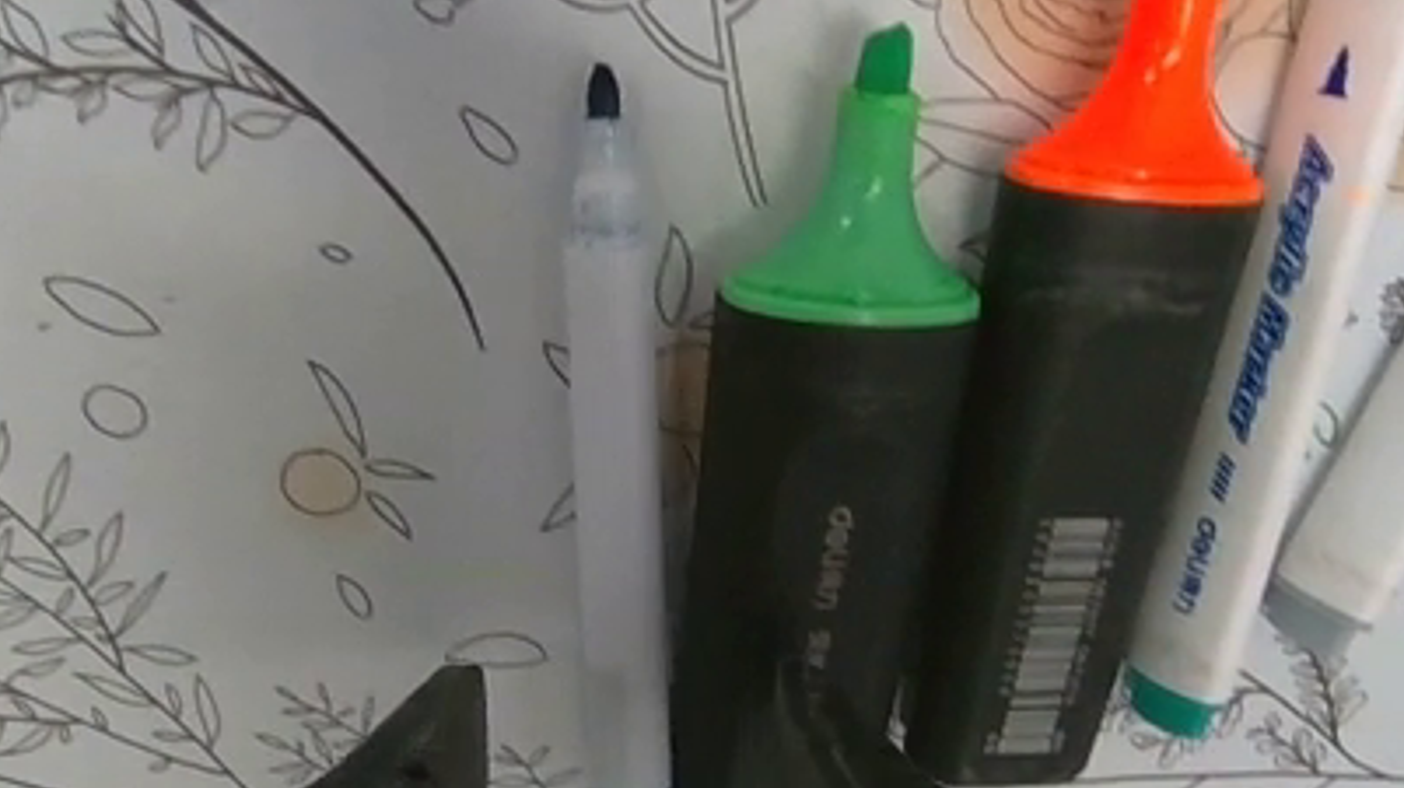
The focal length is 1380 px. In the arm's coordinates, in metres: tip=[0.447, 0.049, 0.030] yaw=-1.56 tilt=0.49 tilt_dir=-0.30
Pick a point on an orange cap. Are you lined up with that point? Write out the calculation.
Orange cap: at (1143, 141)
Spot straight below the gripper: (614, 640)
Error right in the picture ≈ 0.051 m
Error up in the picture ≈ 0.057 m
Picture right, in the arm's axes = (cos(yaw), sin(yaw)) = (cos(-1.56), sin(-1.56)) = (0.011, -1.000)
Picture up, in the arm's axes = (-sin(yaw), cos(yaw)) = (1.000, 0.011)
Move = error right × picture right + error up × picture up = 0.051 × (0.011, -1.000) + 0.057 × (1.000, 0.011) = (0.058, -0.050) m
New position = tip + move = (0.447, 0.049) + (0.058, -0.050) = (0.505, -0.001) m
Distance to move = √(0.058² + (-0.050)²) = 0.077 m
Lined up (within 0.02 m)? 0.077 ≥ 0.02, so no
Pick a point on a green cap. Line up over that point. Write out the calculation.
Green cap: at (856, 264)
Spot straight below the gripper: (614, 640)
Error right in the picture ≈ 0.023 m
Error up in the picture ≈ 0.047 m
Picture right, in the arm's axes = (cos(yaw), sin(yaw)) = (cos(-1.56), sin(-1.56)) = (0.011, -1.000)
Picture up, in the arm's axes = (-sin(yaw), cos(yaw)) = (1.000, 0.011)
Move = error right × picture right + error up × picture up = 0.023 × (0.011, -1.000) + 0.047 × (1.000, 0.011) = (0.047, -0.022) m
New position = tip + move = (0.447, 0.049) + (0.047, -0.022) = (0.494, 0.027) m
Distance to move = √(0.047² + (-0.022)²) = 0.052 m
Lined up to begin with (within 0.02 m)? 0.052 ≥ 0.02, so no
